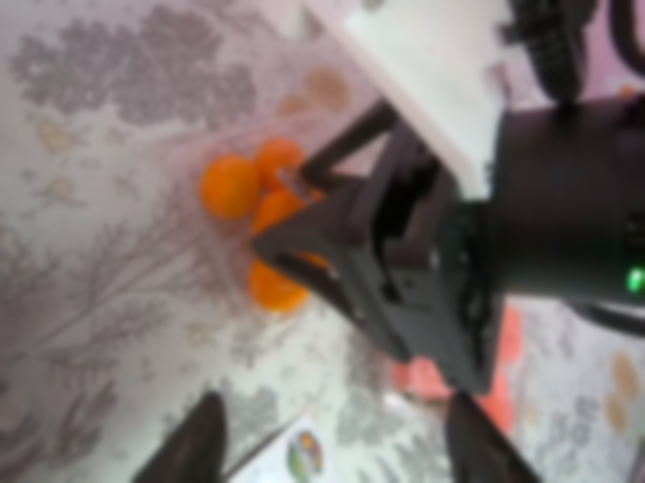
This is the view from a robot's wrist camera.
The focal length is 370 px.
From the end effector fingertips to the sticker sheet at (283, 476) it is 12 cm.
